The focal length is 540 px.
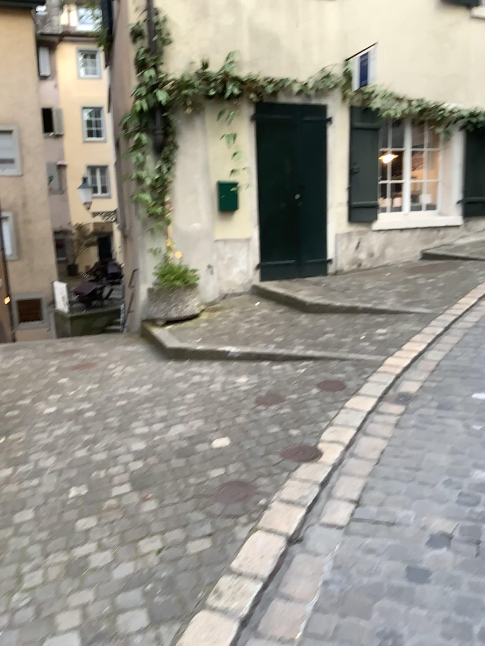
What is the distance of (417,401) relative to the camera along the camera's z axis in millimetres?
3393

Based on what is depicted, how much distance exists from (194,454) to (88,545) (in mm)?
804

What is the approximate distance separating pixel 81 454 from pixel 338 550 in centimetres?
160

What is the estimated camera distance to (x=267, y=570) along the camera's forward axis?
200cm

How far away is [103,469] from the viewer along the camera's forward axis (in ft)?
9.30

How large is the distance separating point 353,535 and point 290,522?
0.85ft

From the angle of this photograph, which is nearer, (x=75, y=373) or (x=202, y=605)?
(x=202, y=605)

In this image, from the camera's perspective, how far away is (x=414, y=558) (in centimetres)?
201

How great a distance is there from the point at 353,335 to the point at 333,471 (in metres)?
2.25

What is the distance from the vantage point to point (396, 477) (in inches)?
101

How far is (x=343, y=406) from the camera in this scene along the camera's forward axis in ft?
11.0

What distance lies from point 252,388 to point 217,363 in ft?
2.82

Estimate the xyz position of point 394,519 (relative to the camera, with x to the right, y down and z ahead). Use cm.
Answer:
(62, 83, 225)

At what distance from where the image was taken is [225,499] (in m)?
2.43

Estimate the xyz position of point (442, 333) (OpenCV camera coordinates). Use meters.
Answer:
(1.68, 0.10, 4.60)

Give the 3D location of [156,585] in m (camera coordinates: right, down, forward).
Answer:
(-0.31, 0.95, 1.94)

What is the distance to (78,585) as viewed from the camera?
1985mm

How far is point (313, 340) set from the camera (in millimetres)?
4812

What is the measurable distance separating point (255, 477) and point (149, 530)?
1.87ft
